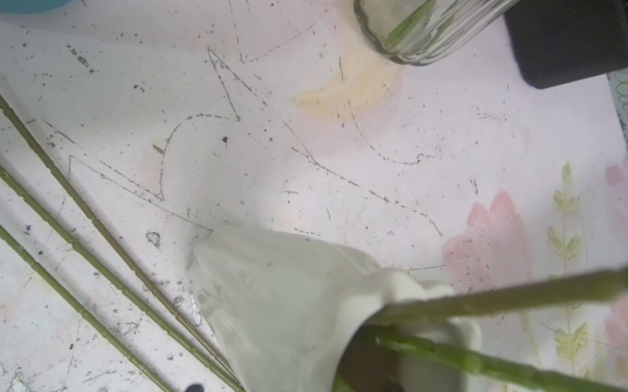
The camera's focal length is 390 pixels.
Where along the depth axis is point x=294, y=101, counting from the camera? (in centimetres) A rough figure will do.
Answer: Looks like 29 cm.
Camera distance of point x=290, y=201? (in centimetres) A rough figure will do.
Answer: That's 28 cm.
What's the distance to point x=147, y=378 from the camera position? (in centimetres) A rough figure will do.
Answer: That's 23 cm.
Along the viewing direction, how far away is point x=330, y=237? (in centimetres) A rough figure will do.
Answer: 29 cm, roughly.
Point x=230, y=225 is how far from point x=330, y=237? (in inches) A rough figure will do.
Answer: roughly 3 in
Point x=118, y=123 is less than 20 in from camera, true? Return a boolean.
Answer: True
